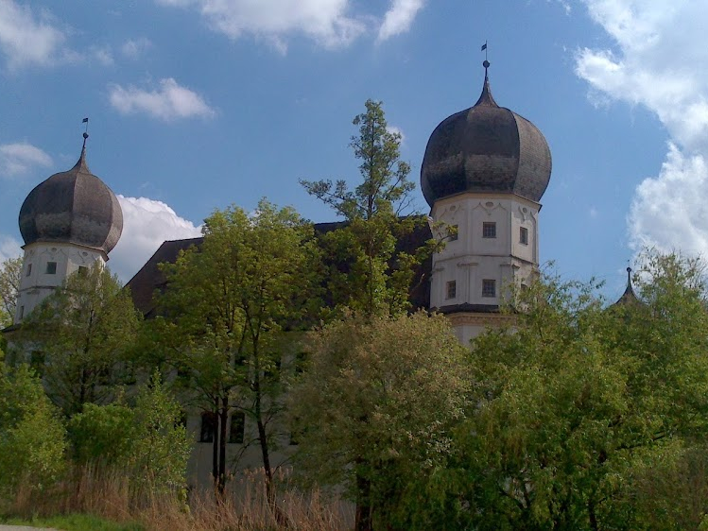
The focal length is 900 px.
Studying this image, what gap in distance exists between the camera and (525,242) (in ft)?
114

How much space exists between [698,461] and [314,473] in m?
8.55

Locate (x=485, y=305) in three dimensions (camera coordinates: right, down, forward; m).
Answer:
(4.78, 1.47, 33.00)

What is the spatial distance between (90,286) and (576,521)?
24.1 m

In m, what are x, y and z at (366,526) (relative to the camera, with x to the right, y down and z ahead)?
(0.25, 5.34, 18.40)

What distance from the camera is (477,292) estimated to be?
33495mm

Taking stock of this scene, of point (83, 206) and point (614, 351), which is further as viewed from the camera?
point (83, 206)

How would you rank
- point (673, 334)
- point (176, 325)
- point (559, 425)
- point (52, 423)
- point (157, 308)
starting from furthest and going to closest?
point (157, 308)
point (176, 325)
point (52, 423)
point (673, 334)
point (559, 425)

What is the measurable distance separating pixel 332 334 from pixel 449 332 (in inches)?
102

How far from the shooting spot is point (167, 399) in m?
26.2

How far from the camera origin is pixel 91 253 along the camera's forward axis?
43389 mm

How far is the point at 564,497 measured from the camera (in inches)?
629

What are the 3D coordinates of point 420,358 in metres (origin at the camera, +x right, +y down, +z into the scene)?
(1.32, 1.86, 18.03)

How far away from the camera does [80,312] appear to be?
114 ft

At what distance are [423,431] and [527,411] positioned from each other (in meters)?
2.04

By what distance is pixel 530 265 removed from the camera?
115ft

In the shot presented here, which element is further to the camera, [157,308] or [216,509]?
[157,308]

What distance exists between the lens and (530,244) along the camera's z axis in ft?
115

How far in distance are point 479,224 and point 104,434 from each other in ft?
52.7

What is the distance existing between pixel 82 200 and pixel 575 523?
32.9 m

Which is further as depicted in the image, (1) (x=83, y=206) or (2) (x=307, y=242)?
(1) (x=83, y=206)

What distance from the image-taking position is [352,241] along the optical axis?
24388mm

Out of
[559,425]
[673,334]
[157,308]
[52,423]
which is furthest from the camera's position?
[157,308]
